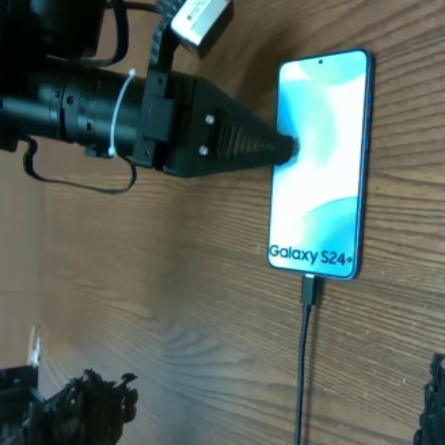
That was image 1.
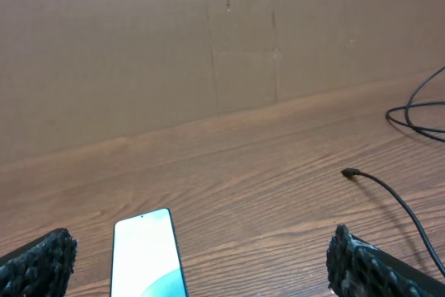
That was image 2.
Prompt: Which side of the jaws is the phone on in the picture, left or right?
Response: Left.

